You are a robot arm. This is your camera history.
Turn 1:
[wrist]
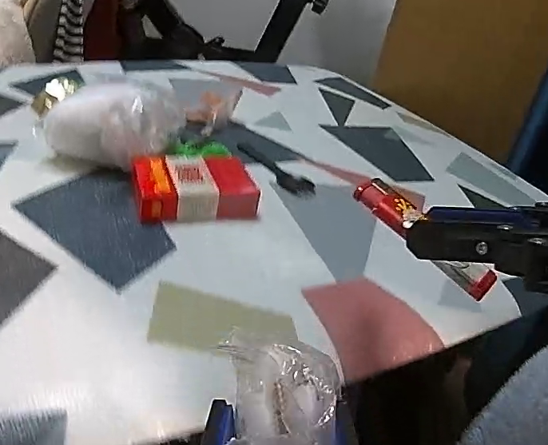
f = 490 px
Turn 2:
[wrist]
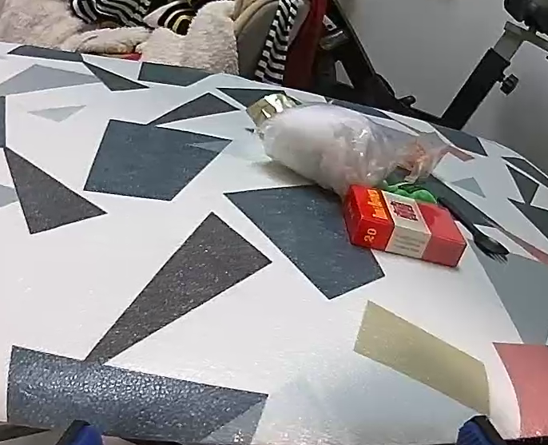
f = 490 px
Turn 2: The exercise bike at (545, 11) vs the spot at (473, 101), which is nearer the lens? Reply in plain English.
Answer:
Looks like the exercise bike at (545, 11).
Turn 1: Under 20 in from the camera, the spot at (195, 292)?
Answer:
yes
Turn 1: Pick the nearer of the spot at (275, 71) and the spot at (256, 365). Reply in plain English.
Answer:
The spot at (256, 365) sits closer.
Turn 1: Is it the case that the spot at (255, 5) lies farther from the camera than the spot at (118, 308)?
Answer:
yes
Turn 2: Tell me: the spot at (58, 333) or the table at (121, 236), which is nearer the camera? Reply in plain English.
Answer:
the spot at (58, 333)
